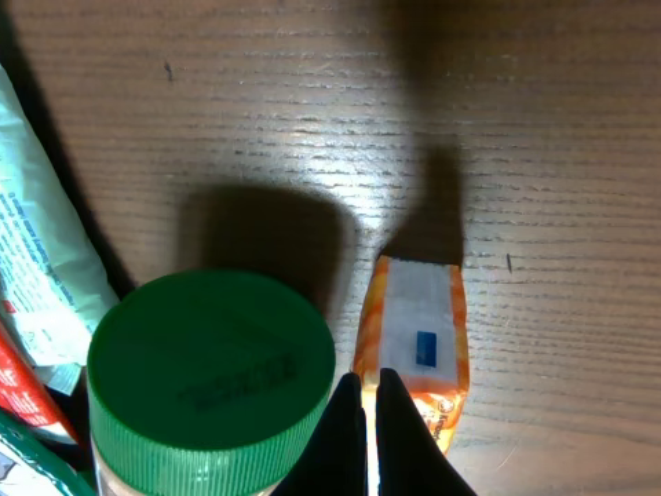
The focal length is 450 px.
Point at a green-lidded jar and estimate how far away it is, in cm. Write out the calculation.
Pixel: (210, 363)
Edge pixels: (88, 383), (329, 383)
Span in the image = 329 − 88 = 241 px
Real span ≈ 5.9 cm
Depth = focal length × real span ÷ span in the image = 450 × 5.9 ÷ 241 = 11.0 cm
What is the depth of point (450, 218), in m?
0.13
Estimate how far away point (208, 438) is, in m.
0.10
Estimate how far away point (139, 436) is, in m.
0.10
